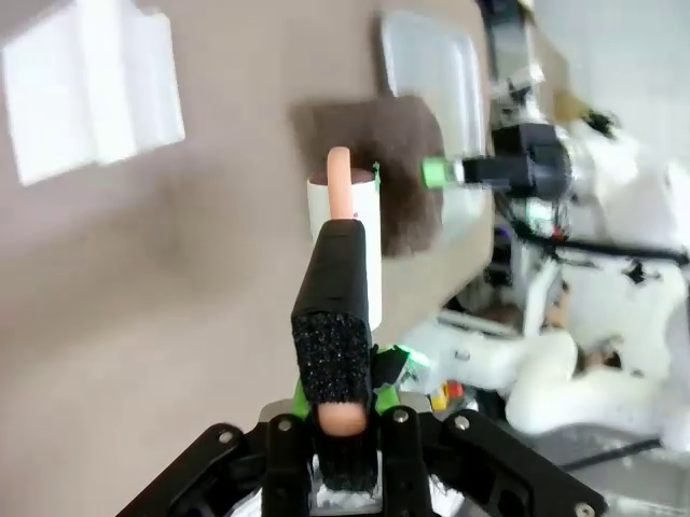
distance from camera to the spot at (164, 107) (inches): 8.8
measured distance the spot at (582, 96) to the spot at (164, 107) (inches): 151.0
depth reading for the spot at (245, 158) (inches): 13.6
